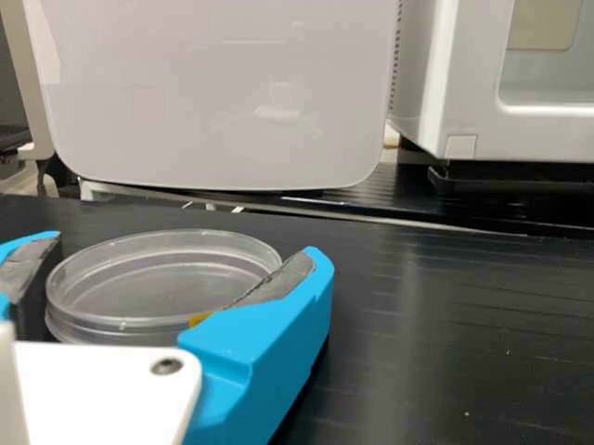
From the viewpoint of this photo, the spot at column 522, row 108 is ten inches away.
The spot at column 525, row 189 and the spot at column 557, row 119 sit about two inches from each other.
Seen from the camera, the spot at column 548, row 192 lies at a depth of eleven inches.
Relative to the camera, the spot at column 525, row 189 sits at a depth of eleven inches.
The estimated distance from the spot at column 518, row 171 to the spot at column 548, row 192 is one inch.
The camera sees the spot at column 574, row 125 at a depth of ten inches.
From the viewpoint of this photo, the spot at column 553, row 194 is eleven inches away.
